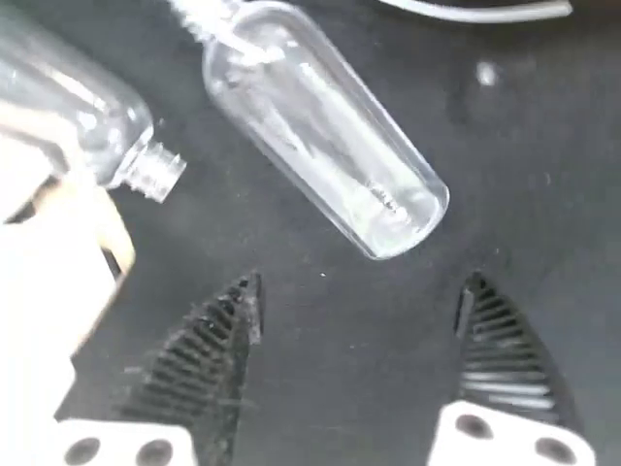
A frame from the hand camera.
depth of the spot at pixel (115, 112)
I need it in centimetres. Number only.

17.3

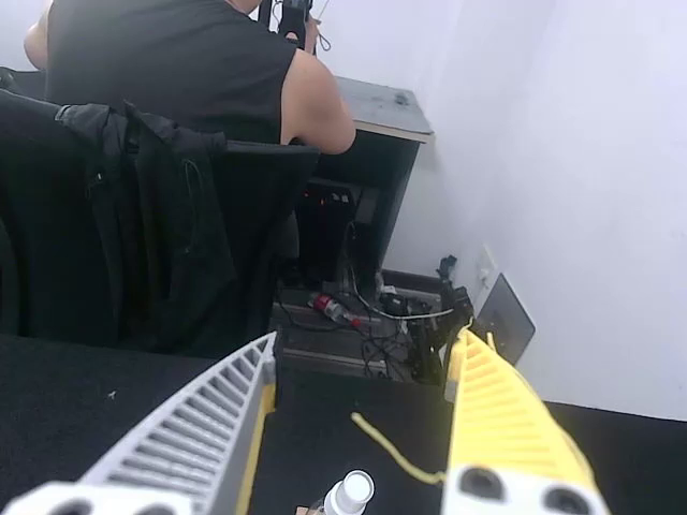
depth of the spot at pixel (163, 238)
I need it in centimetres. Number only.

65.6

